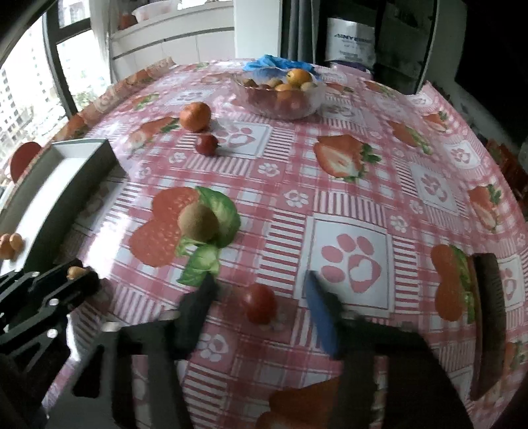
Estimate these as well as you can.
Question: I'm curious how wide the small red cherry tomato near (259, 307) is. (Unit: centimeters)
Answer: 1.9 centimeters

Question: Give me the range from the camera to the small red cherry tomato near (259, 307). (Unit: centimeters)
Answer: 10.4 centimeters

